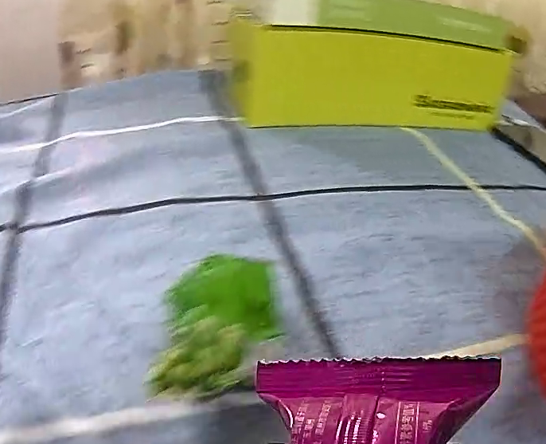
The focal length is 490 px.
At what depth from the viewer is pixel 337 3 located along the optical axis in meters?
0.389

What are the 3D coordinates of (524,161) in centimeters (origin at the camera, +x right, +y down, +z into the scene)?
(23.9, -6.9, 43.2)

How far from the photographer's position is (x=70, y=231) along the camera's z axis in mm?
285

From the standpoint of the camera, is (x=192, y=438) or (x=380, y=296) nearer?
(x=192, y=438)

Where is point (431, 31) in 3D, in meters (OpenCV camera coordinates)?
(0.137, -0.183, 0.417)

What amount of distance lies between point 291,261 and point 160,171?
13.8cm

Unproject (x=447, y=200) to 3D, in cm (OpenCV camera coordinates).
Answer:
(12.5, -1.9, 34.1)

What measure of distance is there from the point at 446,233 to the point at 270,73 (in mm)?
209

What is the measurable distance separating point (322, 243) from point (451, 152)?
20.4cm

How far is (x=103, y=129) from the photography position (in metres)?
0.421

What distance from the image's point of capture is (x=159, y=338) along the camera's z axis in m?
0.217

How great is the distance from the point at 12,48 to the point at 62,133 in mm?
374

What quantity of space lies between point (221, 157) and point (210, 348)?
22.1 cm

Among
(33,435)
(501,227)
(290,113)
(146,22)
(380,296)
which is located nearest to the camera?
(33,435)

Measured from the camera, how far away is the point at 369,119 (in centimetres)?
45.7

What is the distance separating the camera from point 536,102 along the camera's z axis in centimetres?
71.6

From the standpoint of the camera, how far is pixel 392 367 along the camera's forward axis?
0.352 feet

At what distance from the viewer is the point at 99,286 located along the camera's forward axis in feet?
0.803

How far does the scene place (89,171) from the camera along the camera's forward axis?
0.349 meters

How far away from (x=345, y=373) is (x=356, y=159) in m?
0.294

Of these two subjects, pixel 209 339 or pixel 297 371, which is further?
pixel 209 339

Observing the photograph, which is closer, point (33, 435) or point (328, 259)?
point (33, 435)

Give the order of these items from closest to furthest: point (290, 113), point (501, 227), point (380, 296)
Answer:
point (380, 296) < point (501, 227) < point (290, 113)
